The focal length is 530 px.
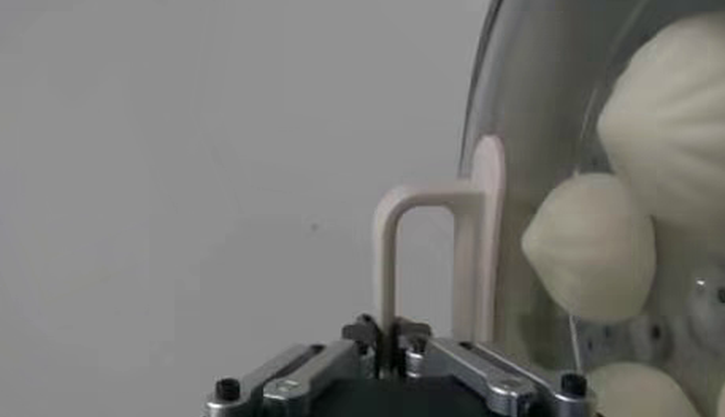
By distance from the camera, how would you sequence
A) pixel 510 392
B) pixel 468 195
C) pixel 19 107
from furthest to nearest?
pixel 19 107 → pixel 468 195 → pixel 510 392

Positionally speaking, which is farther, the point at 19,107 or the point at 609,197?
the point at 19,107

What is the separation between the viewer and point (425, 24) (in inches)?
18.69

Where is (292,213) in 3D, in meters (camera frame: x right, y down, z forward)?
(-0.067, 0.005, 0.504)

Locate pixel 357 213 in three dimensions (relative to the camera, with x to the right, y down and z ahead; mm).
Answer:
(-5, 5, 510)

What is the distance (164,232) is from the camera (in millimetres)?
498

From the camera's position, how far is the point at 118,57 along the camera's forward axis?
1.514 ft

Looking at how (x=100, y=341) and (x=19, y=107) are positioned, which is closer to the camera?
(x=19, y=107)

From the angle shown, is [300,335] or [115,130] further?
[300,335]

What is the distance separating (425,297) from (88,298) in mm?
336

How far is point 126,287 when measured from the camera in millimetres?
509

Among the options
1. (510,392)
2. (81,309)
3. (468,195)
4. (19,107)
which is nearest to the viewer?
(510,392)

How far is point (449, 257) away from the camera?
0.528m

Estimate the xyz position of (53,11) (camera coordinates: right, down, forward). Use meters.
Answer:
(-0.271, -0.172, 0.449)

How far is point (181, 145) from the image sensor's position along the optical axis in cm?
48.1

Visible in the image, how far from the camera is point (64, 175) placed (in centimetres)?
47.8

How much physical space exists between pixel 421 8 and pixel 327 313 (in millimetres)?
305

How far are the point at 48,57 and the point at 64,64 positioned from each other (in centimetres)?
1.4

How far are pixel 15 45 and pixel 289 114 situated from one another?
248 mm

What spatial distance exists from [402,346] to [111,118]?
0.374 m

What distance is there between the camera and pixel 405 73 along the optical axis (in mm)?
484

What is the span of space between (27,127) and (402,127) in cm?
34.3

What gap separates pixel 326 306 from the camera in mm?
530
